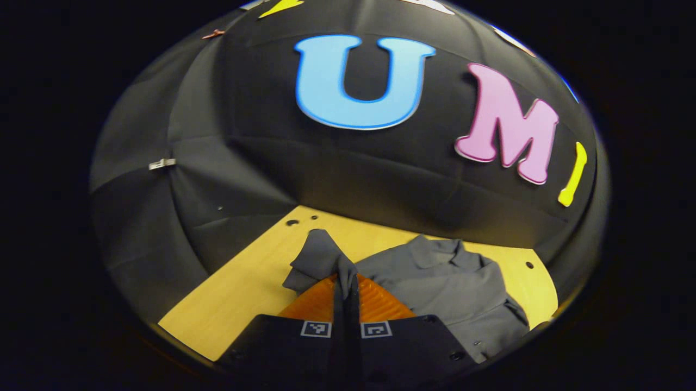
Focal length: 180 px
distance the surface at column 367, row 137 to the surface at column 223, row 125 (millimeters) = 490
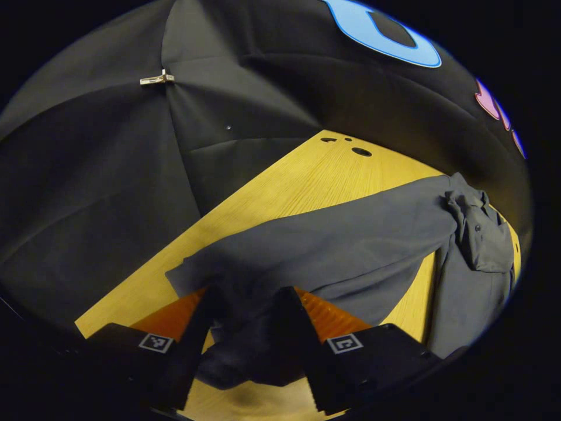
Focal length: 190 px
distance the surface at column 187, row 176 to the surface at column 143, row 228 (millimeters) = 235
